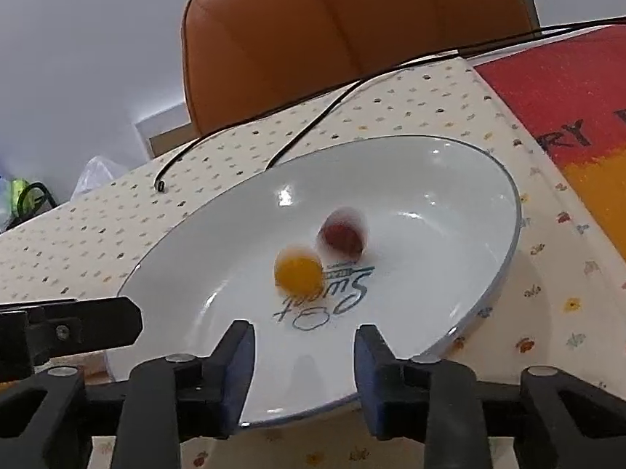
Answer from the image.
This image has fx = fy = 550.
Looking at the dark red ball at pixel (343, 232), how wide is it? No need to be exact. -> 1in
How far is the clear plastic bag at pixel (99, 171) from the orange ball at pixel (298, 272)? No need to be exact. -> 64in
